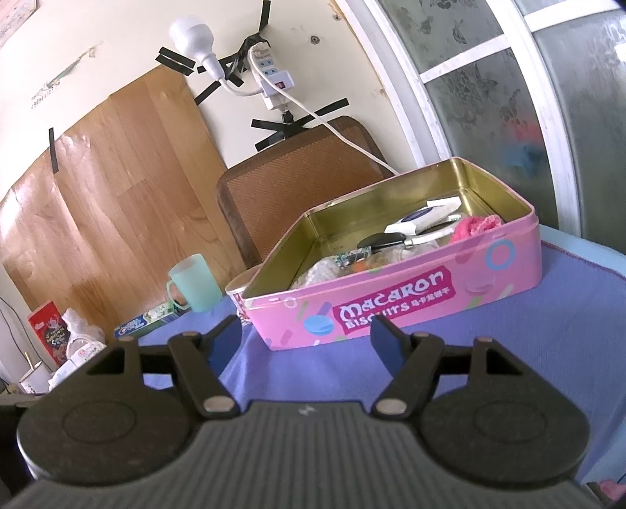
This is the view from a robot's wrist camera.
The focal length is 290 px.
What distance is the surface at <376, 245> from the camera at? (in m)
0.386 meters.
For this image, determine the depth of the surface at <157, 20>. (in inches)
18.8 inches.
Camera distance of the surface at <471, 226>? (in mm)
229 millimeters.
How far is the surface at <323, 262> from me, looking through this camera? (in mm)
314 millimeters.
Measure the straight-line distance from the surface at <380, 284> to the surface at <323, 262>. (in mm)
93 millimeters.
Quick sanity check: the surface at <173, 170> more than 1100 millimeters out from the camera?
No.
